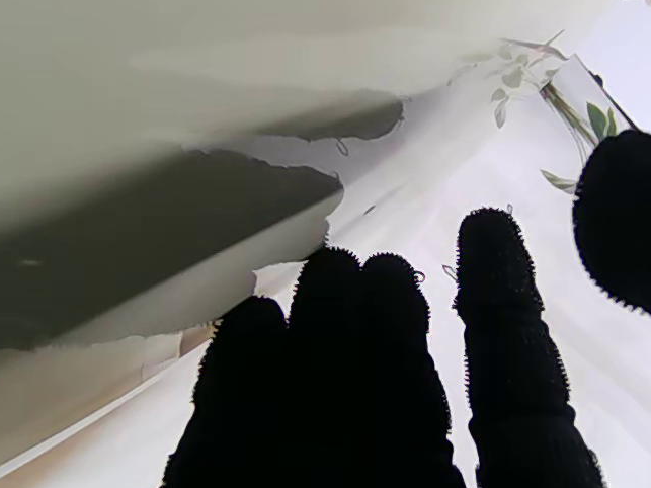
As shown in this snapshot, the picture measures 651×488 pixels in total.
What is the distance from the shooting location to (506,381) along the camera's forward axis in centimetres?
10.4

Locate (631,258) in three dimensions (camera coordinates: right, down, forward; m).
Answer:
(0.040, 0.002, 0.069)

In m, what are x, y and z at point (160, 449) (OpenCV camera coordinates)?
(-0.116, 0.146, 0.406)

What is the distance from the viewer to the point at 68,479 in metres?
0.37

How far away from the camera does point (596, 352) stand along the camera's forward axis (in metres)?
0.69

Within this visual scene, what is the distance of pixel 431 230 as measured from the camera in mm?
713

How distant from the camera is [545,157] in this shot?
0.94 m

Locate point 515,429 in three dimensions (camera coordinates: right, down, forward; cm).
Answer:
(3.5, 3.4, 9.8)

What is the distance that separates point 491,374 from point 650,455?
2.139 feet

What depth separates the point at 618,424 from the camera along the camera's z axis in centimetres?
62.2

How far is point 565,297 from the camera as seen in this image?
0.74 metres

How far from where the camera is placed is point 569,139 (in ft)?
3.28

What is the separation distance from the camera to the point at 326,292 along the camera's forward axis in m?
0.12

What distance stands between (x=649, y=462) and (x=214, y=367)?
2.214ft
